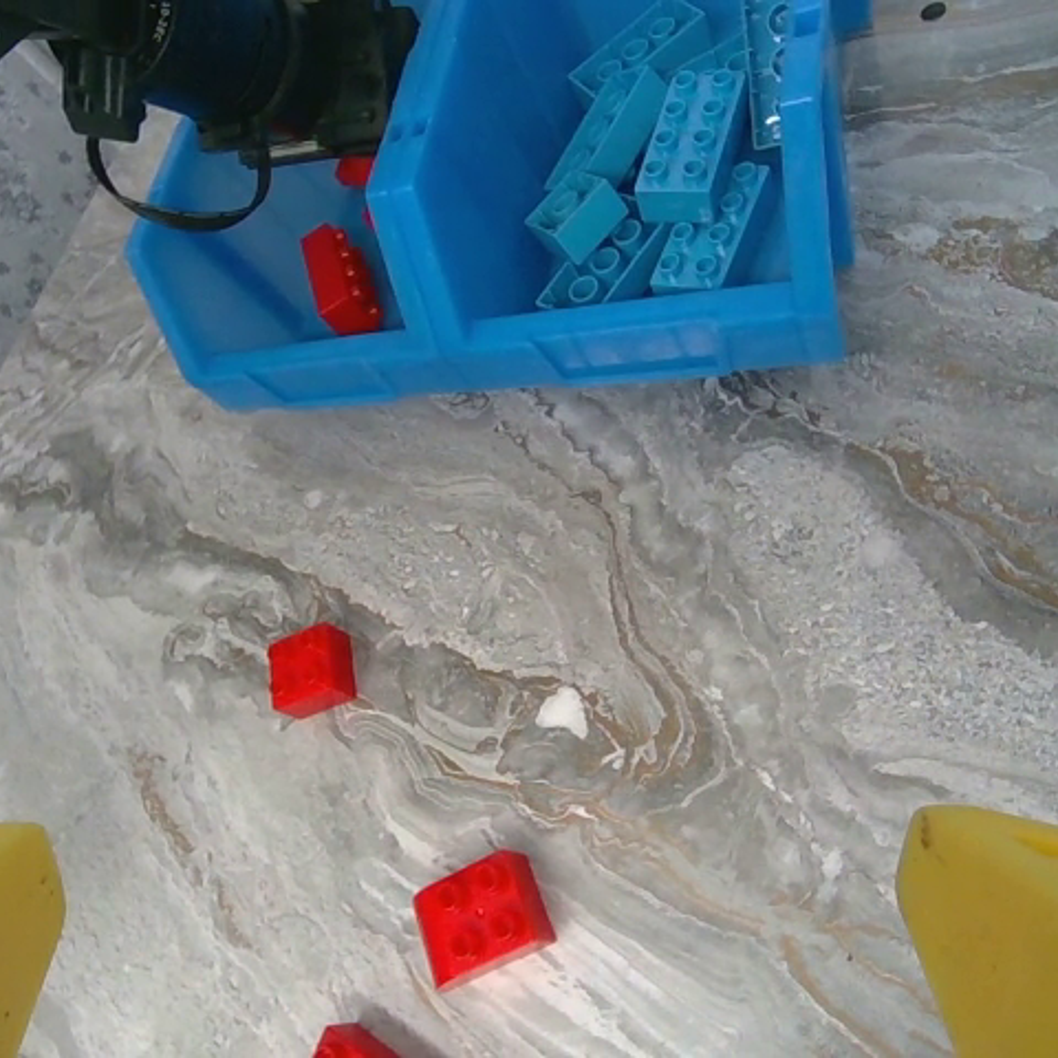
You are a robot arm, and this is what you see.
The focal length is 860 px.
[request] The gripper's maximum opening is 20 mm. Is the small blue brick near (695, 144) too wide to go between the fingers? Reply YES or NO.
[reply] YES
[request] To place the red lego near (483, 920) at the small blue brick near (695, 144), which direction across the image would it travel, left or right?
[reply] right
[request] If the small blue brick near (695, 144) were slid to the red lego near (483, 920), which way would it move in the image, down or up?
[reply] down
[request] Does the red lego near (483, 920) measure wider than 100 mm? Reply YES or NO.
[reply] NO
